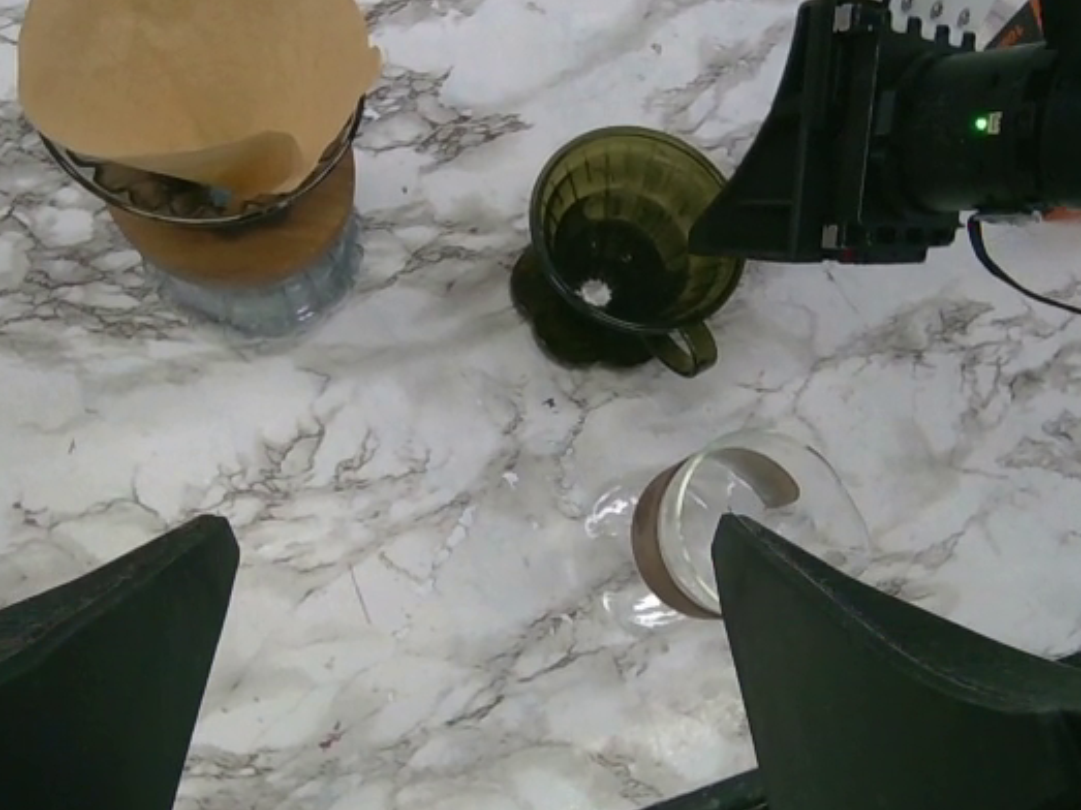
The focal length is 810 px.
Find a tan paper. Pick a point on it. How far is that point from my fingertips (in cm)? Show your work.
Where the fingertips would meet: pixel (474, 534), depth ≈ 14.9 cm
Tan paper: pixel (203, 54), depth ≈ 27.2 cm
Forward = object depth - fingertip depth = 27.2 - 14.9 = 12.3 cm
Right of the fingertips ≈ -9.7 cm
Down from the fingertips ≈ -14.6 cm
Total distance = sqrt(forward^2 + right^2 + down^2) = sqrt(12.3^2 + (-9.7)^2 + (-14.6)^2) = 21.4 cm
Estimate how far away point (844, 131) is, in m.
0.308
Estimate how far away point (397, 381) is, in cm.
42.9
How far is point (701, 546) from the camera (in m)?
0.323
